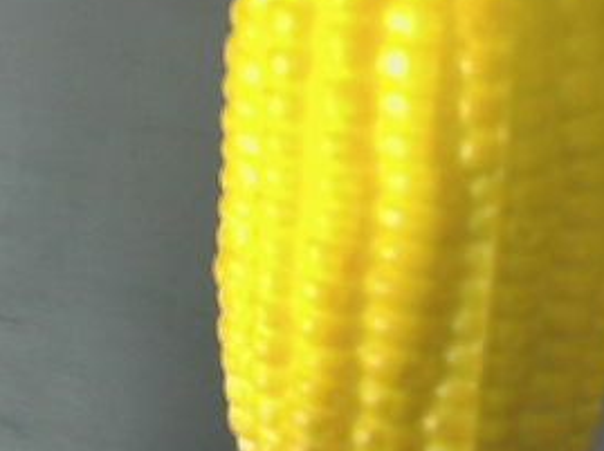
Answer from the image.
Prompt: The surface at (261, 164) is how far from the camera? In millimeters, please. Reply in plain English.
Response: The surface at (261, 164) sits about 108 millimetres away.

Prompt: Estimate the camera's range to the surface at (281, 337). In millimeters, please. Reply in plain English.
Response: 111 millimetres or so.

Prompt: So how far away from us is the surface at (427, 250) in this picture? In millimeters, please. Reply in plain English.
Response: It's roughly 102 millimetres from the lens.

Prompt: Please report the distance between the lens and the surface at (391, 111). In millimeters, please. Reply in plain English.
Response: Close to 99 millimetres.

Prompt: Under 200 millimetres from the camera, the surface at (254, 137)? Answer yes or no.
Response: Yes

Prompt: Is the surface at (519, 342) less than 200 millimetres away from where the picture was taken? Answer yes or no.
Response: Yes

